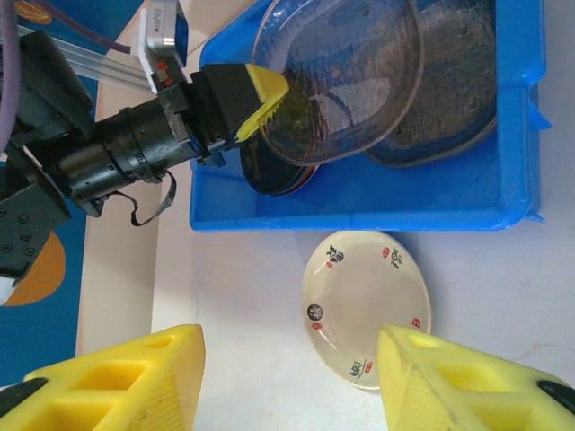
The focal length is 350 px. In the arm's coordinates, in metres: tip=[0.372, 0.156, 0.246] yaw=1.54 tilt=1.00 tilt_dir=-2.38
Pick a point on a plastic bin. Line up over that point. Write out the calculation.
Plastic bin: pixel (483, 189)
Spot straight below the gripper: (533, 300)
Error right in the picture ≈ -0.024 m
Error up in the picture ≈ 0.082 m
Picture right, in the arm's axes = (cos(yaw), sin(yaw)) = (cos(1.54), sin(1.54)) = (0.031, 1.000)
Picture up, in the arm's axes = (-sin(yaw), cos(yaw)) = (-1.000, 0.031)
Move = error right × picture right + error up × picture up = -0.024 × (0.031, 1.000) + 0.082 × (-1.000, 0.031) = (-0.083, -0.021) m
Goal = tip + move = (0.372, 0.156) + (-0.083, -0.021) = (0.289, 0.135) m
Length of the move = √((-0.083)² + (-0.021)²) = 0.086 m
Lined up to begin with (within 0.02 m)? 0.086 ≥ 0.02, so no
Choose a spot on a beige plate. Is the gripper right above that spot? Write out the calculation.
Beige plate: pixel (364, 283)
Spot straight below the gripper: (533, 300)
Error right in the picture ≈ -0.142 m
Error up in the picture ≈ 0.009 m
Picture right, in the arm's axes = (cos(yaw), sin(yaw)) = (cos(1.54), sin(1.54)) = (0.031, 1.000)
Picture up, in the arm's axes = (-sin(yaw), cos(yaw)) = (-1.000, 0.031)
Move = error right × picture right + error up × picture up = -0.142 × (0.031, 1.000) + 0.009 × (-1.000, 0.031) = (-0.013, -0.142) m
Goal = tip + move = (0.372, 0.156) + (-0.013, -0.142) = (0.359, 0.014) m
Length of the move = √((-0.013)² + (-0.142)²) = 0.143 m
Lined up (within 0.02 m)? 0.143 ≥ 0.02, so no
